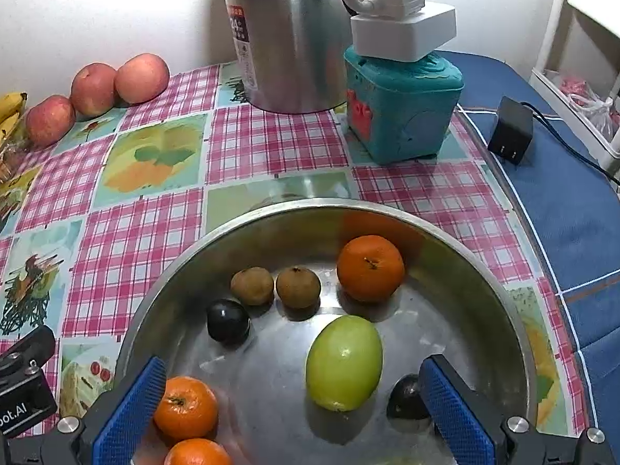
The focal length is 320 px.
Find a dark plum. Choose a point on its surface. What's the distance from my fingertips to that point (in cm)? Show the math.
Where the fingertips would meet: at (293, 356), depth: about 12.9 cm
Dark plum: at (228, 321), depth: about 18.1 cm
Ahead = object depth - fingertip depth = 18.1 - 12.9 = 5.2 cm
Right of the fingertips: about -3.7 cm
Down from the fingertips: about -0.6 cm
Straight-line distance = sqrt(ahead^2 + right^2 + down^2) = sqrt(5.2^2 + (-3.7)^2 + (-0.6)^2) = 6.4 cm
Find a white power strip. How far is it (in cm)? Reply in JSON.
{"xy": [401, 21], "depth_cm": 14.9}
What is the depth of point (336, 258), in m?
0.206
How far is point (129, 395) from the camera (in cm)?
8.1
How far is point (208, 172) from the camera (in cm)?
26.4
